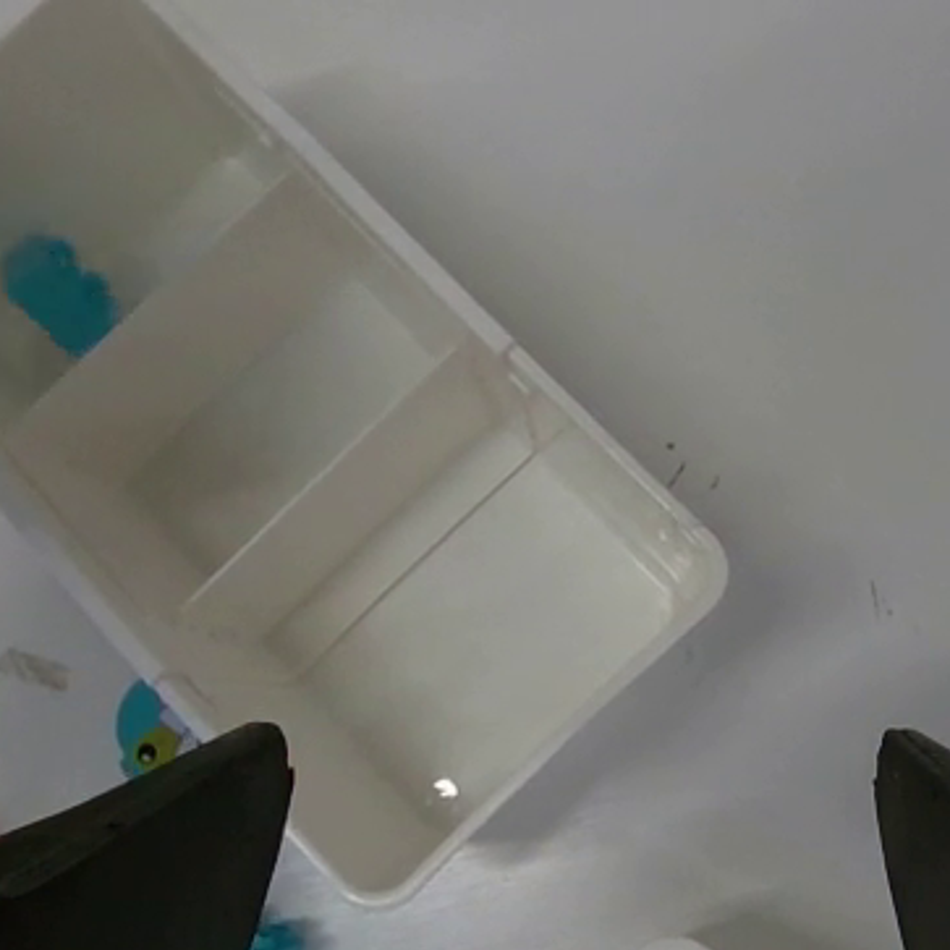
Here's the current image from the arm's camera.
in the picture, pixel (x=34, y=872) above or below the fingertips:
below
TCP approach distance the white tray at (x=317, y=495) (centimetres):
16.2
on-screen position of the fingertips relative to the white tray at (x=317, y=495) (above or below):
below
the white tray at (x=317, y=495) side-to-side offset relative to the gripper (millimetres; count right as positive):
-92
